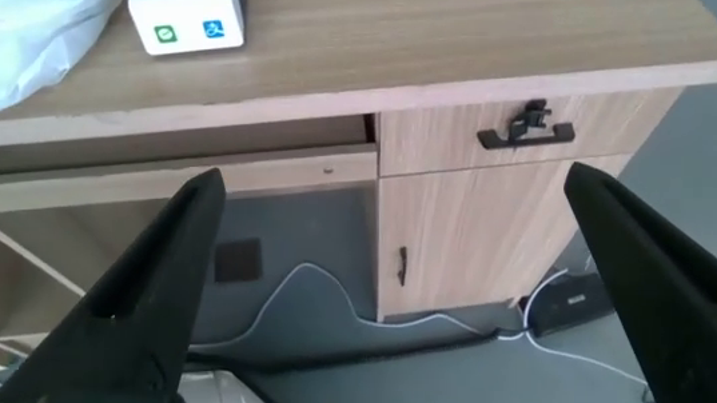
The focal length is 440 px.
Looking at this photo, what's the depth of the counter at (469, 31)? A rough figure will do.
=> Roughly 46 cm.
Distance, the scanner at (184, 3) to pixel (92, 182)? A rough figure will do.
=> Roughly 24 cm.
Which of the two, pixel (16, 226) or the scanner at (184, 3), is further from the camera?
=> Pixel (16, 226).
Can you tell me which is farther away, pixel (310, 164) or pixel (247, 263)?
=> Pixel (247, 263).
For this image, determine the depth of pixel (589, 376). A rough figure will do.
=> Roughly 96 cm.
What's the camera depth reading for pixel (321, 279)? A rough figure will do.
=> Roughly 109 cm.
